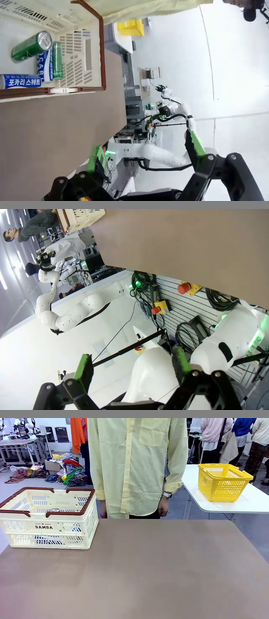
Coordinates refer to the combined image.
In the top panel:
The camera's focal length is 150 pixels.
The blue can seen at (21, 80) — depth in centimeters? 30.7 cm
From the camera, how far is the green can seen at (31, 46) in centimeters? 28.3 cm
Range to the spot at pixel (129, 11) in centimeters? 47.0 cm
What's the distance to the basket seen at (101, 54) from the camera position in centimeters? 46.1 cm
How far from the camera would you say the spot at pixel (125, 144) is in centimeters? 115.8 cm
